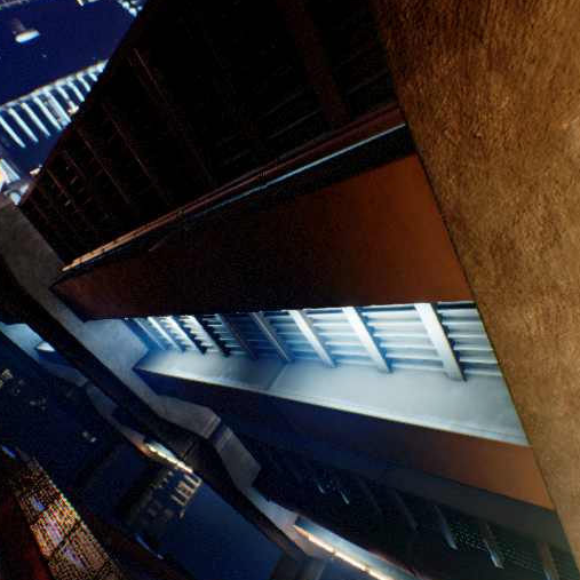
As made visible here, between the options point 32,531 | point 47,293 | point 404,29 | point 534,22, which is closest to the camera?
point 534,22

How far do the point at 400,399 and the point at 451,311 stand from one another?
8.13ft

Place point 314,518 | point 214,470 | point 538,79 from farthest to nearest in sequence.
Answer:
point 214,470 > point 314,518 > point 538,79

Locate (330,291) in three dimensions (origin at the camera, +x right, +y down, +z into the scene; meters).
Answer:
(0.67, 0.04, 6.25)

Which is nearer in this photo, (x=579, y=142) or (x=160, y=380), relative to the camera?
(x=579, y=142)

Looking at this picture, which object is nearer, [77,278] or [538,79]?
[538,79]

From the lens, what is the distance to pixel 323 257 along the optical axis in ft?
19.0

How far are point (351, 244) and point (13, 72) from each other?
65213 mm

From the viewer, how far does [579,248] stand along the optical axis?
9.80 feet

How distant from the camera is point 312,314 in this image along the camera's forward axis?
9650 millimetres

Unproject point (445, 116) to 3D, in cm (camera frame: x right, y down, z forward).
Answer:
(116, -130, 285)

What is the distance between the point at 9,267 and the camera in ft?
49.7

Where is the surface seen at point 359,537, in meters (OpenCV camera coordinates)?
(3.36, 12.01, 17.39)

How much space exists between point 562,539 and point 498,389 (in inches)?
305

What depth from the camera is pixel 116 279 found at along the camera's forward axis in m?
11.2

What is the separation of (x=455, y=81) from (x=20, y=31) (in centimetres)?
7014

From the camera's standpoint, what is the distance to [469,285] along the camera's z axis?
3729 millimetres

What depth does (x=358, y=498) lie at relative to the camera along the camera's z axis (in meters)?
18.4

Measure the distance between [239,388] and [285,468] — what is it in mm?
12866

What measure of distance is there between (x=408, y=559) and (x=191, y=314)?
47.9ft

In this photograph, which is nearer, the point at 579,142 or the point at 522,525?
the point at 579,142

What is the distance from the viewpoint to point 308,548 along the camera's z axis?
26.1 m

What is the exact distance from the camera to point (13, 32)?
49927 mm
